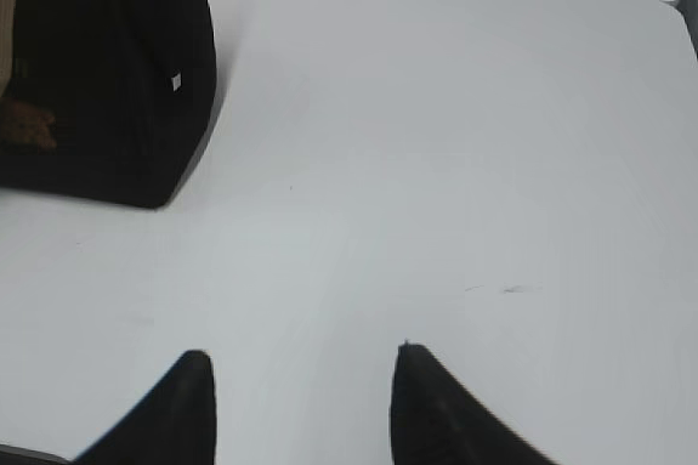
Euclidean distance to the bag near (x=92, y=98) from fingertips	13 in
